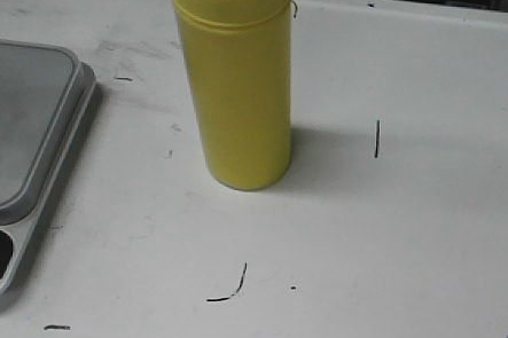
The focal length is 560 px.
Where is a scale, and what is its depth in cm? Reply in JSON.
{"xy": [28, 93], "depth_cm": 39.4}
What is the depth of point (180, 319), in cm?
35.9
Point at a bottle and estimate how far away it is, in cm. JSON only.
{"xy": [234, 25], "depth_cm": 28.3}
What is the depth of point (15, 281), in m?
0.363
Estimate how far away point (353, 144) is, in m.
0.440
